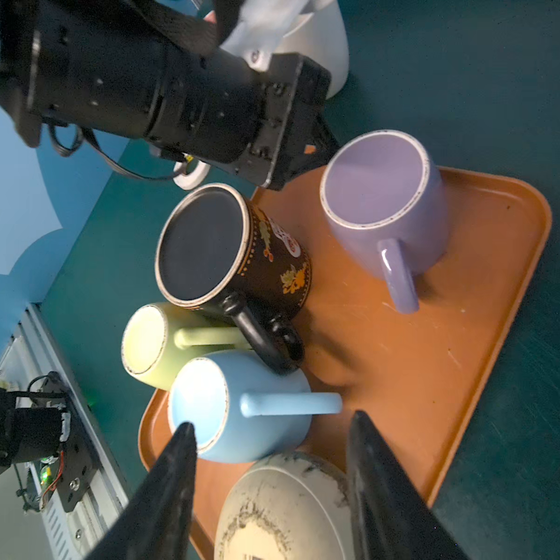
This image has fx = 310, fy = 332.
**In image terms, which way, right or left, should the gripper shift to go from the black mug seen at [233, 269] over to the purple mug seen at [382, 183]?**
Right.

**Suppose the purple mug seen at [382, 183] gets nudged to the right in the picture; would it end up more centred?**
No.

